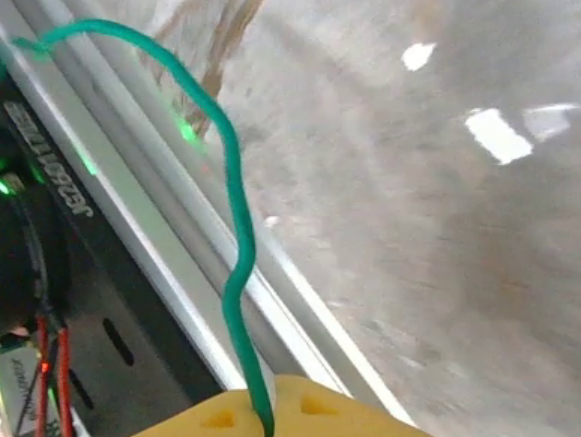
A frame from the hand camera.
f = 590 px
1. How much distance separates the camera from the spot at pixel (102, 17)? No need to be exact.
About 14 cm.
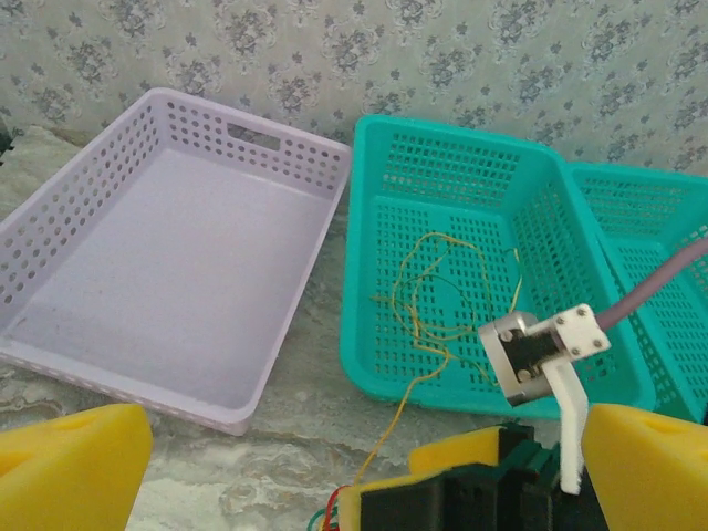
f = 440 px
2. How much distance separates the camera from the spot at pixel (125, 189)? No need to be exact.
About 50 cm.
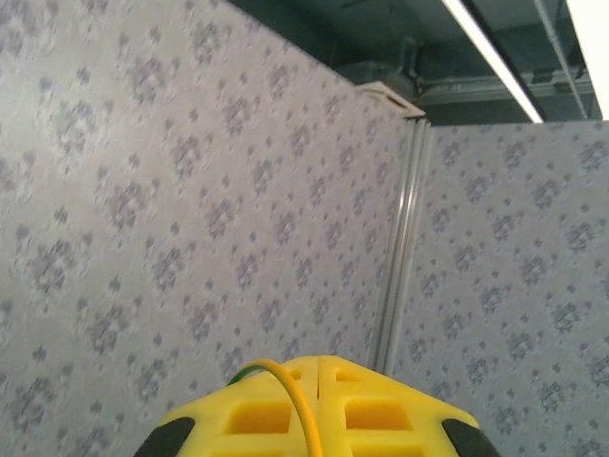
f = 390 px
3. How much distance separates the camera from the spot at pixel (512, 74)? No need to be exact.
About 278 cm.
